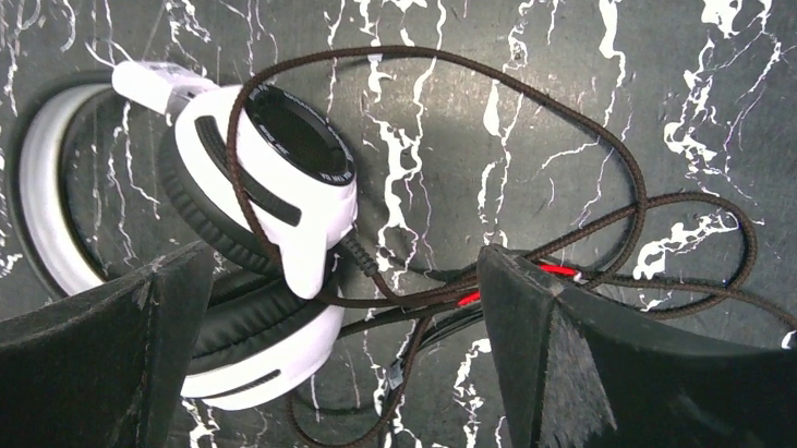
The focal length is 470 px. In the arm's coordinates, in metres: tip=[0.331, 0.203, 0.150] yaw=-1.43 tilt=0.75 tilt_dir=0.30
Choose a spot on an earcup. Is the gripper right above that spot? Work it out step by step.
Earcup: pixel (280, 171)
Spot straight below the gripper: (385, 197)
Error right in the image ≈ -0.036 m
Error up in the image ≈ 0.022 m
Image right, in the arm's axes = (cos(yaw), sin(yaw)) = (cos(-1.43), sin(-1.43)) = (0.140, -0.990)
Image up, in the arm's axes = (-sin(yaw), cos(yaw)) = (0.990, 0.140)
Move = error right × image right + error up × image up = -0.036 × (0.140, -0.990) + 0.022 × (0.990, 0.140) = (0.017, 0.039) m
New position = tip + move = (0.331, 0.203) + (0.017, 0.039) = (0.348, 0.242) m
Length of the move = √(0.017² + 0.039²) = 0.043 m
Lined up (within 0.02 m)? 0.043 ≥ 0.02, so no
